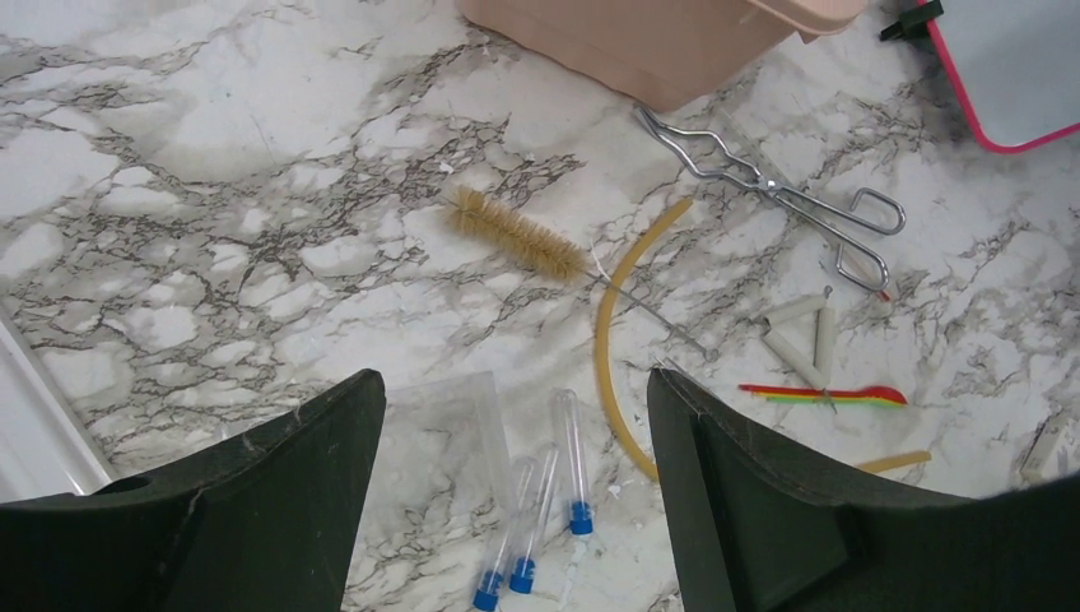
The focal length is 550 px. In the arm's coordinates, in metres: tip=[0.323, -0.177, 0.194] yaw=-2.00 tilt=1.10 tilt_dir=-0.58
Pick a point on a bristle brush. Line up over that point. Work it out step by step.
Bristle brush: at (489, 222)
Spot straight below the gripper: (437, 407)
Error right in the image: about 0.022 m
Error up in the image: about 0.104 m
Image right, in the arm's axes = (cos(yaw), sin(yaw)) = (cos(-2.00), sin(-2.00)) = (-0.416, -0.909)
Image up, in the arm's axes = (-sin(yaw), cos(yaw)) = (0.909, -0.416)
Move = error right * image right + error up * image up = 0.022 * (-0.416, -0.909) + 0.104 * (0.909, -0.416) = (0.085, -0.063) m
New position = tip + move = (0.323, -0.177) + (0.085, -0.063) = (0.408, -0.240) m
Length of the move = sqrt(0.085^2 + (-0.063)^2) = 0.106 m
Lined up before the move (within 0.02 m)? 0.106 >= 0.02, so no
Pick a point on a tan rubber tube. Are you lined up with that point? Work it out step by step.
Tan rubber tube: at (676, 211)
Spot straight below the gripper: (437, 407)
Error right in the image: about 0.156 m
Error up in the image: about 0.135 m
Image right, in the arm's axes = (cos(yaw), sin(yaw)) = (cos(-2.00), sin(-2.00)) = (-0.416, -0.909)
Image up, in the arm's axes = (-sin(yaw), cos(yaw)) = (0.909, -0.416)
Move = error right * image right + error up * image up = 0.156 * (-0.416, -0.909) + 0.135 * (0.909, -0.416) = (0.058, -0.198) m
New position = tip + move = (0.323, -0.177) + (0.058, -0.198) = (0.381, -0.375) m
Length of the move = sqrt(0.058^2 + (-0.198)^2) = 0.206 m
Lined up (within 0.02 m)? 0.206 >= 0.02, so no
